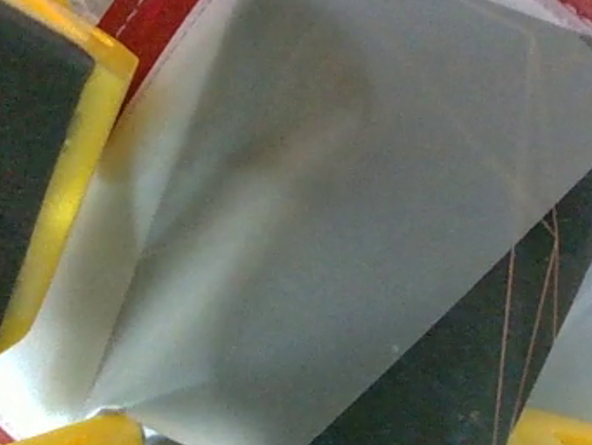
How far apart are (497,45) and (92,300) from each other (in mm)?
70

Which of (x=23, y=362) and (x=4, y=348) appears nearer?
(x=4, y=348)

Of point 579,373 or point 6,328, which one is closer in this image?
point 6,328

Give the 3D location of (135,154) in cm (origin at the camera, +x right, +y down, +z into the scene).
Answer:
(-2.3, -1.0, 9.7)

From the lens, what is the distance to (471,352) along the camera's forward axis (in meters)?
0.082

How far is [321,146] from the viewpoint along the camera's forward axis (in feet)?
0.275

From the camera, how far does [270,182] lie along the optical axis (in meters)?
0.086

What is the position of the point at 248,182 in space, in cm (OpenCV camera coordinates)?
(-0.6, -0.5, 8.7)

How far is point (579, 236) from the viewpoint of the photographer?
0.079m

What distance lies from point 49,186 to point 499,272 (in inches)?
2.01

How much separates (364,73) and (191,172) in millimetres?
27

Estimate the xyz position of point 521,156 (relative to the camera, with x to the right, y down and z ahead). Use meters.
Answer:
(0.027, -0.008, 0.079)

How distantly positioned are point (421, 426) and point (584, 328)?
0.030 metres

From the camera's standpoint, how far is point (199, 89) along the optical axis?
0.302ft

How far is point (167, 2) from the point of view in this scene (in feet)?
0.332

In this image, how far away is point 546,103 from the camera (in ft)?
0.258

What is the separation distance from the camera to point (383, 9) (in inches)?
3.25

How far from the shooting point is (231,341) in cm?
8.7

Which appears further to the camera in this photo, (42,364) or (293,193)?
(42,364)

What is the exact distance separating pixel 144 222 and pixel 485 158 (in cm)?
4.7

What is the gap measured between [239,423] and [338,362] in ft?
0.050
